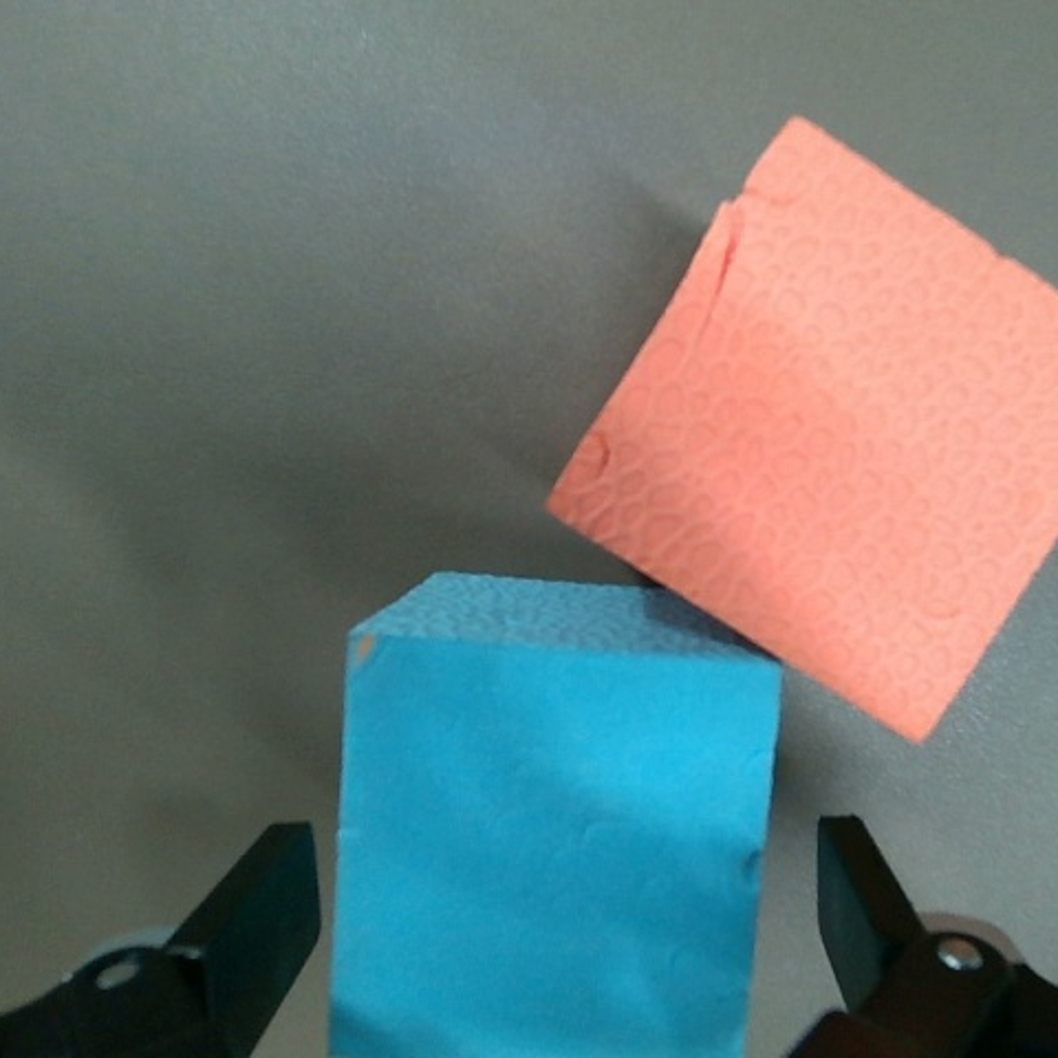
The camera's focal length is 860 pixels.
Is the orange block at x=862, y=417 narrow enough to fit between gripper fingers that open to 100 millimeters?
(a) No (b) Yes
b
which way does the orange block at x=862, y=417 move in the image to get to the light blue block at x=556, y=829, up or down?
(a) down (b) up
a
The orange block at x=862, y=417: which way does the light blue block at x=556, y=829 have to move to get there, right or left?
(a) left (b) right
b
